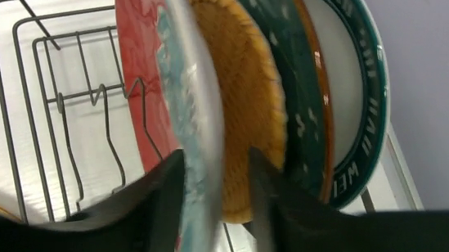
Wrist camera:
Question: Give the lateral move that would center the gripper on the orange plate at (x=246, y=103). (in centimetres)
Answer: right: 1.7 cm

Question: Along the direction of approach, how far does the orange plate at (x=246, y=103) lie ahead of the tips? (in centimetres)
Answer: 5.4 cm

